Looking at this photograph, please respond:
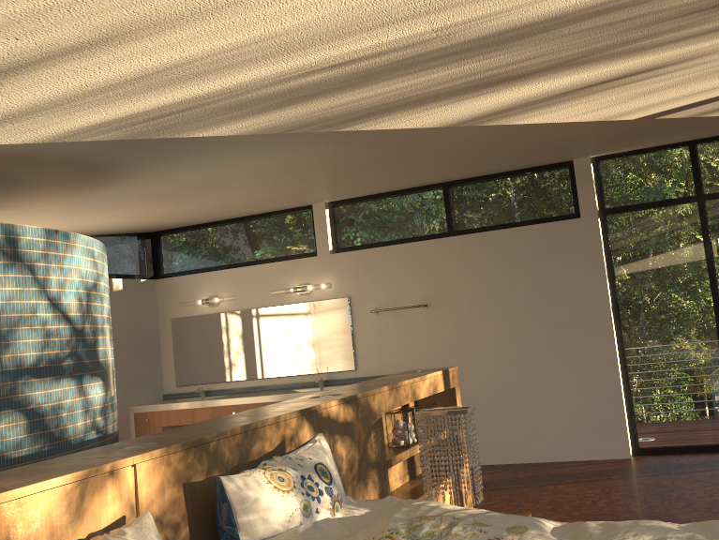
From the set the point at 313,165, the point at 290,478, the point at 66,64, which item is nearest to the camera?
the point at 66,64

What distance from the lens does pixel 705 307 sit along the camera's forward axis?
6527 mm

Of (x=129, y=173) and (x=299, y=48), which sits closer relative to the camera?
(x=299, y=48)

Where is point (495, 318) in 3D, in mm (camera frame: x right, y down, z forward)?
(1167, 414, 7096)

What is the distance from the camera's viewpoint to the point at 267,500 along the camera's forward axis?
93.3 inches

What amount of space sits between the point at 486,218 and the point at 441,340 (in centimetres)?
114

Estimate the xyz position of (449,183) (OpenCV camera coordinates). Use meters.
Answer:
(0.81, -0.78, 7.37)

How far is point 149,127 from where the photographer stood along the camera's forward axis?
2.86m

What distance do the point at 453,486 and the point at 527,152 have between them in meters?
2.77

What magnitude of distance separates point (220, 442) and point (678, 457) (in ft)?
16.2

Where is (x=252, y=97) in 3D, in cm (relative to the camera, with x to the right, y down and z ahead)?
(-36, -59, 281)

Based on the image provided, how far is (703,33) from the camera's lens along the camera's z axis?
10.9ft

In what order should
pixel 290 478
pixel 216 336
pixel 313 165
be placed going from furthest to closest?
pixel 216 336
pixel 313 165
pixel 290 478

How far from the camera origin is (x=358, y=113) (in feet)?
10.7

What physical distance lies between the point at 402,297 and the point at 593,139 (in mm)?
2639

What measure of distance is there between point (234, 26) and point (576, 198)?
514 cm

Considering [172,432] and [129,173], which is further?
[129,173]

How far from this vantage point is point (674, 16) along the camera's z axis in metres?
3.03

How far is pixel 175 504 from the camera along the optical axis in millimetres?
2299

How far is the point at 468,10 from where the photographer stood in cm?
253

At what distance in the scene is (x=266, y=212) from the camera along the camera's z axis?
807 centimetres

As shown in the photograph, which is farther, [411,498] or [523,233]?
[523,233]

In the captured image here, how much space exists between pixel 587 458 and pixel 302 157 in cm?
400
